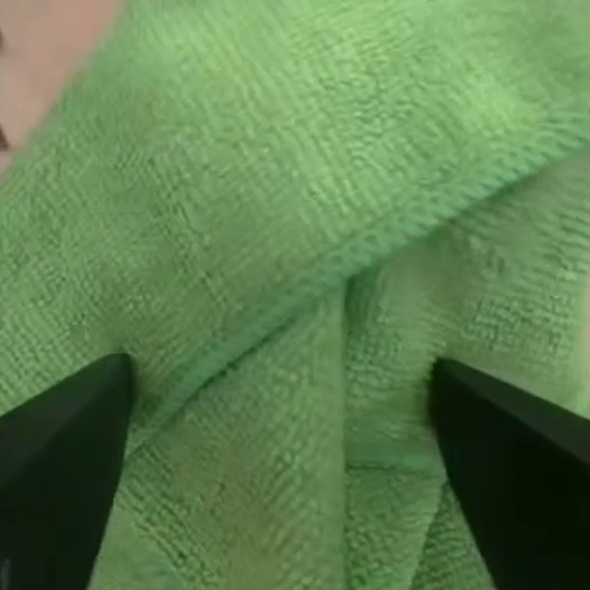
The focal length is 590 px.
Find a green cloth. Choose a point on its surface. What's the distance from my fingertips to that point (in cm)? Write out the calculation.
Where the fingertips would meet: at (287, 376), depth: about 10.9 cm
Green cloth: at (295, 213), depth: about 10.0 cm
Ahead = object depth - fingertip depth = 10.0 - 10.9 = -0.9 cm
Right of the fingertips: about 0.0 cm
Down from the fingertips: about -2.9 cm
Distance = sqrt(ahead^2 + right^2 + down^2) = sqrt((-0.9)^2 + 0.0^2 + (-2.9)^2) = 3.0 cm
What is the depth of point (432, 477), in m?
0.112
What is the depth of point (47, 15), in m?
0.133
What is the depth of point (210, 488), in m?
0.107
